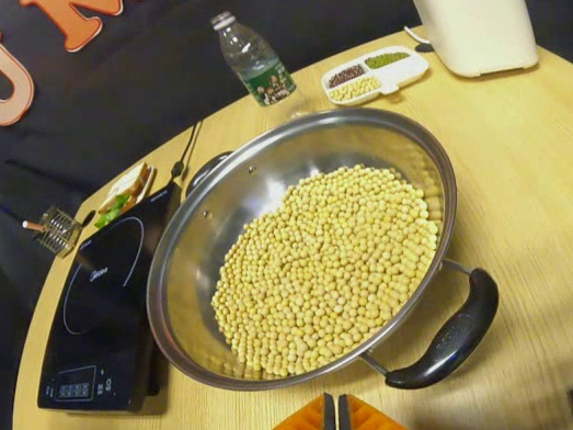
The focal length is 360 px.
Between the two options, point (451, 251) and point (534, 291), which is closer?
point (534, 291)

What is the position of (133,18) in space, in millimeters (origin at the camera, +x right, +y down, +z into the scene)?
(-327, -464, 563)

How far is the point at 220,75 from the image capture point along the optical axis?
27.39 inches

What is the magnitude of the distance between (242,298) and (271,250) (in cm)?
5.0

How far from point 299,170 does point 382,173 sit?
0.271ft

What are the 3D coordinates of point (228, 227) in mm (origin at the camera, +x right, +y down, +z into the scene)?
(-55, 13, 326)

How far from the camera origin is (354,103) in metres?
0.415

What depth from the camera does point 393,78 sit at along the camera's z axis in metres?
0.404

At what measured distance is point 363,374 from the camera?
0.640 feet

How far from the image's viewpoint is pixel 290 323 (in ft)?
0.739

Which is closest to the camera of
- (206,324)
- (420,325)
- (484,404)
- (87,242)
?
(484,404)

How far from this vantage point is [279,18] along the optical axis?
0.602 metres

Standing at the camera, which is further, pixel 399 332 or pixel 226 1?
pixel 226 1

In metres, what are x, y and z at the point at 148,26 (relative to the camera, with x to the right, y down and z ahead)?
(-0.295, -0.443, 0.587)

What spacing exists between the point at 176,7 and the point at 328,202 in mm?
604

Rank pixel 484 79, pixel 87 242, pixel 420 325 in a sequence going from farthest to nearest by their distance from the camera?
pixel 87 242 → pixel 484 79 → pixel 420 325

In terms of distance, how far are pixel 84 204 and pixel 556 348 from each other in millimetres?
982

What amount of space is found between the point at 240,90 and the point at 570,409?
2.597 ft

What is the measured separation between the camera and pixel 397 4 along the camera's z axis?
570 millimetres

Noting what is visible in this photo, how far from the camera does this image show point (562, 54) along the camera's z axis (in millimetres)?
543

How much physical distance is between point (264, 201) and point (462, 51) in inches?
11.16

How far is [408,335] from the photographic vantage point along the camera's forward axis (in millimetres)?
197

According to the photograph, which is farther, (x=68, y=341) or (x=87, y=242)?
(x=87, y=242)
